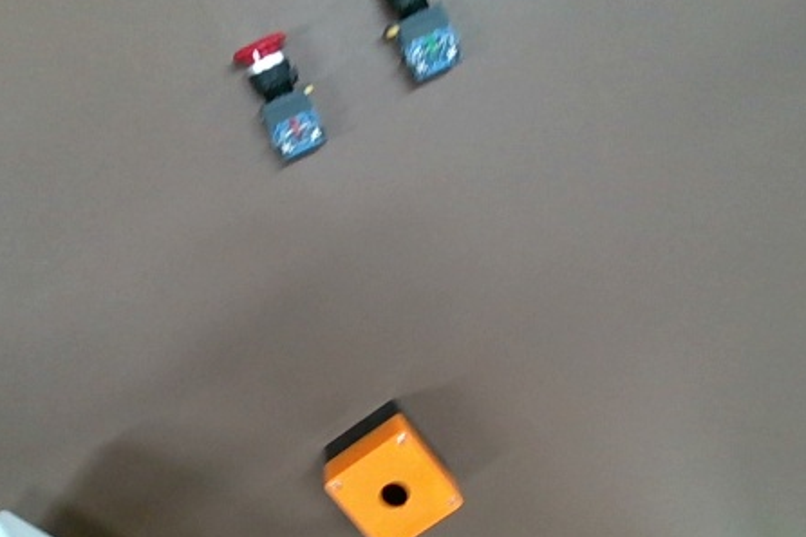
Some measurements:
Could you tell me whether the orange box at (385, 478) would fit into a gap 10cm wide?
Yep.
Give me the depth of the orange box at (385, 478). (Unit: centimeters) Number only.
51.0
